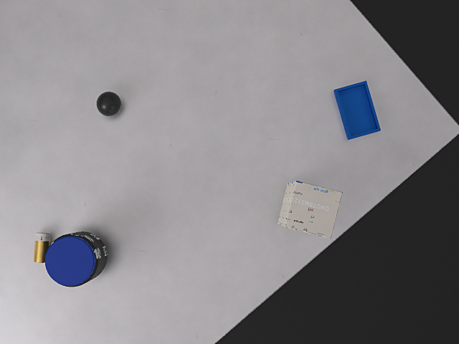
Query: Tell me the distance from the viewpoint to the ball @ (108, 104).
(A) 1.48m (B) 0.99m (C) 3.32m (D) 2.21m
Result: (A)
Query: Estimate the distance between the camera and the battery @ (41, 246).
(A) 3.04m (B) 1.48m
Result: (B)
Query: Could you work out the distance between the jar @ (75, 259) and point (44, 241)?
(A) 0.13m (B) 0.28m (C) 0.06m
Result: (A)
